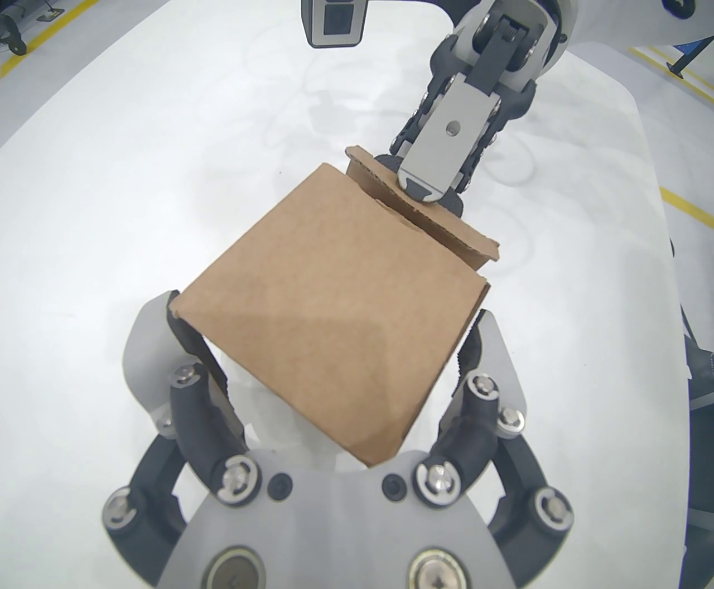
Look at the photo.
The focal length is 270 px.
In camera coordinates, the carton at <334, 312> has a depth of 0.093 meters.
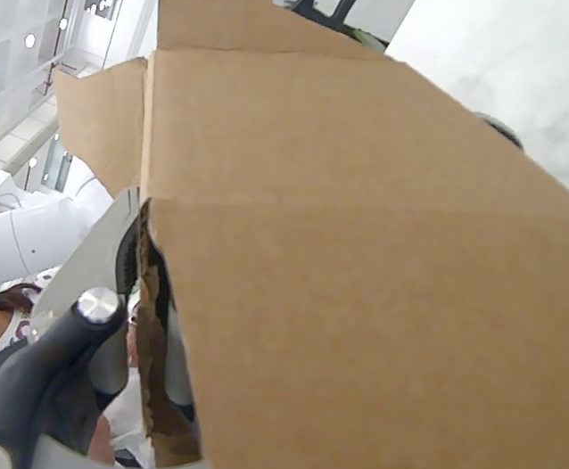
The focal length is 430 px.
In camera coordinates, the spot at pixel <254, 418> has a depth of 0.057 meters.
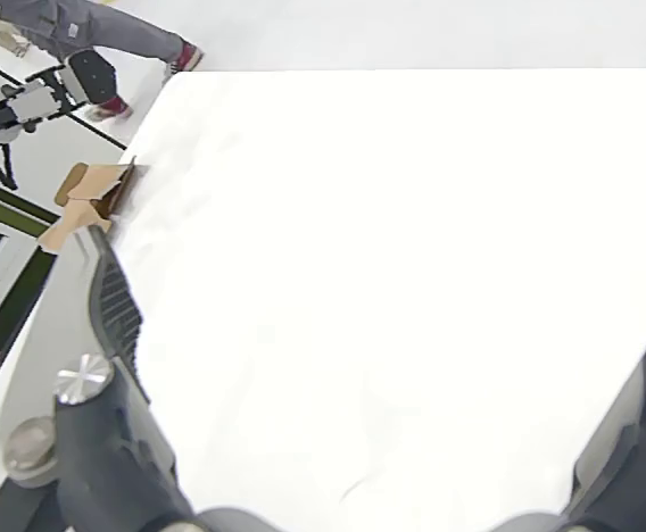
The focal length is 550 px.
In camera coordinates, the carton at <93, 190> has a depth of 0.770 meters.
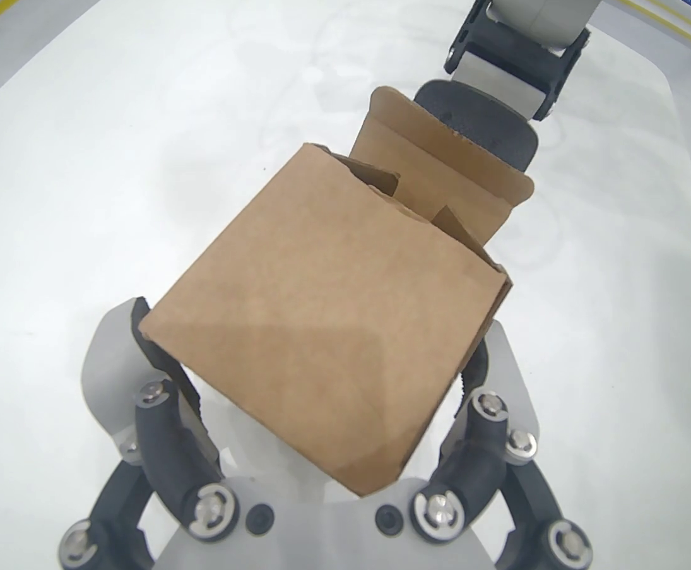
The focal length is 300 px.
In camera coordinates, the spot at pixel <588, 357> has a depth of 0.197 meters.
